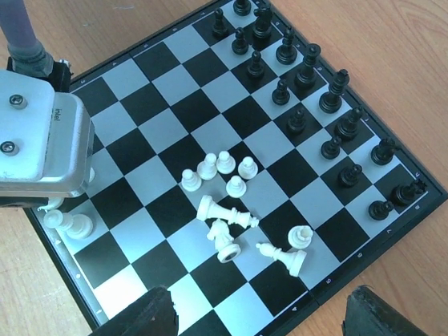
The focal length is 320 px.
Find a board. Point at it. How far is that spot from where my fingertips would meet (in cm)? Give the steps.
Where the fingertips would meet: at (260, 303), depth ≈ 9.5 cm
Board: at (175, 99), depth ≈ 27.4 cm
Ahead = object depth - fingertip depth = 27.4 - 9.5 = 17.9 cm
Right of the fingertips ≈ -7.2 cm
Down from the fingertips ≈ -11.4 cm
Distance = √(ahead² + right² + down²) = √(17.9² + (-7.2)² + (-11.4)²) = 22.4 cm
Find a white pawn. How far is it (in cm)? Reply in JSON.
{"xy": [248, 168], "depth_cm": 24.4}
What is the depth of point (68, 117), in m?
0.129
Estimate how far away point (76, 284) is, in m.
0.230
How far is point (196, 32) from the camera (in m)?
0.294
